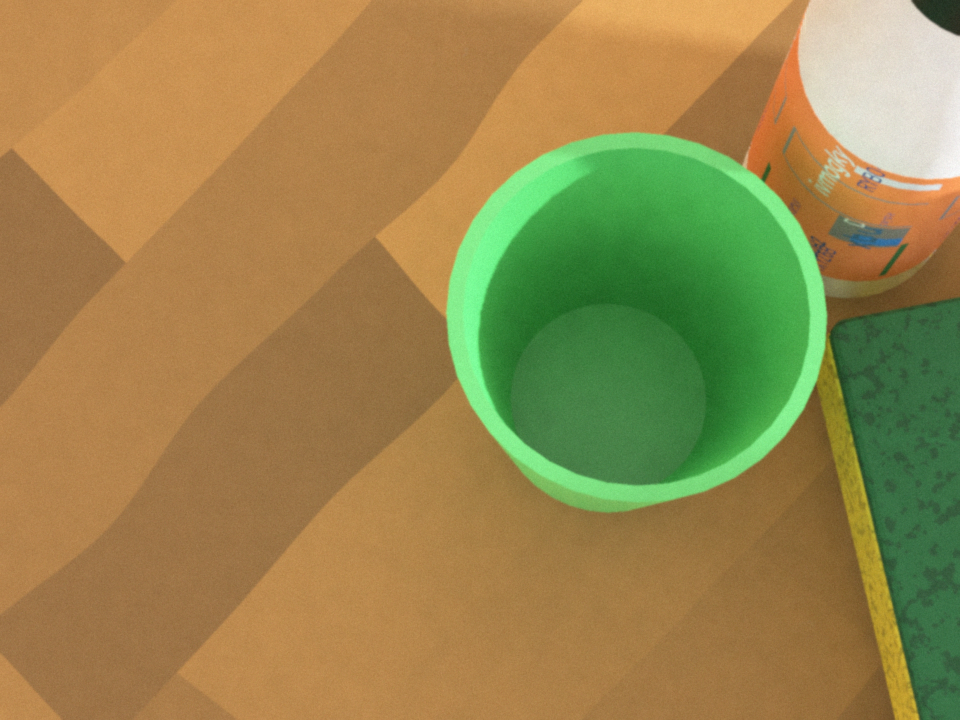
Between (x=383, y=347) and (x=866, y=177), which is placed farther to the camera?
(x=383, y=347)

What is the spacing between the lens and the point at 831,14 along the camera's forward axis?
38.2 centimetres

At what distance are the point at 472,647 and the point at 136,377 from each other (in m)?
0.094

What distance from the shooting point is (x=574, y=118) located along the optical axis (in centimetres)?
49.4

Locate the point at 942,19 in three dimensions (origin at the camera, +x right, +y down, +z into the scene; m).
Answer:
(0.074, -0.054, 0.351)

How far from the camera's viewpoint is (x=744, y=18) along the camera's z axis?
499mm

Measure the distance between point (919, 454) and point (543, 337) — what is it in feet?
0.280

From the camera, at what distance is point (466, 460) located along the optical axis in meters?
0.477

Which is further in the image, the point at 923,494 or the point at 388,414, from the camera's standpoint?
the point at 388,414

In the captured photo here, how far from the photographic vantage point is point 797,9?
19.68 inches

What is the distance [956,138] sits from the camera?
1.247ft

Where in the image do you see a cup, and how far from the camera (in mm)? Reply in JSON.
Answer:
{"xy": [635, 320], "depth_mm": 480}

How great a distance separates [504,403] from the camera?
1.510 ft

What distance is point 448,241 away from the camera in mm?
487

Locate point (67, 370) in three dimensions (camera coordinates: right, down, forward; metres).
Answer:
(-0.090, 0.002, 0.480)

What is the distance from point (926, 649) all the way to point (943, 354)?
0.199 ft

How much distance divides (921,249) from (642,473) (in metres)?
0.076

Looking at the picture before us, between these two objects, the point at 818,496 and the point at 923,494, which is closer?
the point at 923,494
